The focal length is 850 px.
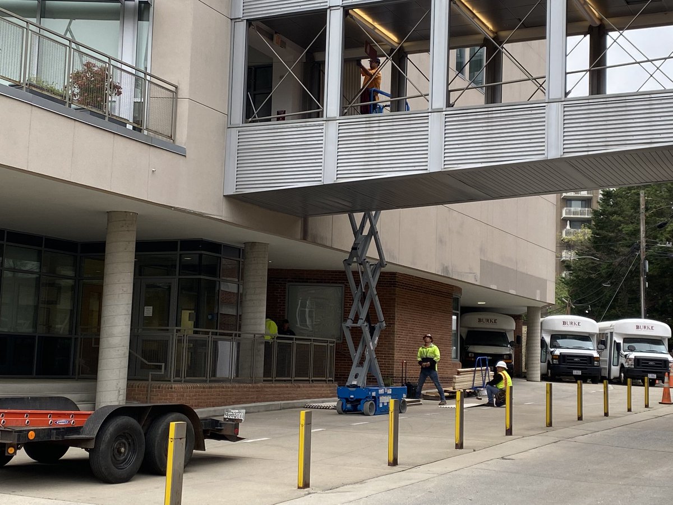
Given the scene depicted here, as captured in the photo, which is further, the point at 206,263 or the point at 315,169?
the point at 206,263

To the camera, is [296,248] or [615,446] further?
[296,248]

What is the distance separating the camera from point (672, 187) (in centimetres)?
6444

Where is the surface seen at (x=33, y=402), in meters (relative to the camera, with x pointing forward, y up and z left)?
(11.02, -1.94, 3.92)

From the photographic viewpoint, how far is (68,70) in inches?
590

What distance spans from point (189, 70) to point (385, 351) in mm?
13054

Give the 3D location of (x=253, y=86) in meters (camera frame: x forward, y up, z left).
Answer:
(22.44, 4.37, 2.20)

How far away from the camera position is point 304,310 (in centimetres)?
2766

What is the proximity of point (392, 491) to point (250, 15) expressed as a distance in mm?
11980

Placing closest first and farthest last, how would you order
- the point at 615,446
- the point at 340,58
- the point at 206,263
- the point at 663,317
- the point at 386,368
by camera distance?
the point at 615,446
the point at 340,58
the point at 206,263
the point at 386,368
the point at 663,317

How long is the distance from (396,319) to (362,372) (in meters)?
7.66

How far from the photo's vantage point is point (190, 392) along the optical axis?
58.5ft

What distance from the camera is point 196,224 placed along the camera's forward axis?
1866 cm

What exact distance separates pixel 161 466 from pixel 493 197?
1012cm

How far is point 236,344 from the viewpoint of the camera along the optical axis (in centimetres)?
1980

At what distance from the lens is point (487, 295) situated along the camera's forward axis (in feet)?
116

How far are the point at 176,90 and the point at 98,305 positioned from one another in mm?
7431

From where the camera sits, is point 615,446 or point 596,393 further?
point 596,393

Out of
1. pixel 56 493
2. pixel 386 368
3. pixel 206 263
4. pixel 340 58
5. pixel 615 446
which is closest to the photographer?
pixel 56 493

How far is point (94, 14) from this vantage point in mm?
17750

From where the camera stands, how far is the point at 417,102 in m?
26.7

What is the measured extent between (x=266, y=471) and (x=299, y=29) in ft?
39.1

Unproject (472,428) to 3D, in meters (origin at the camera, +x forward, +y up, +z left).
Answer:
(17.00, -3.51, -2.72)
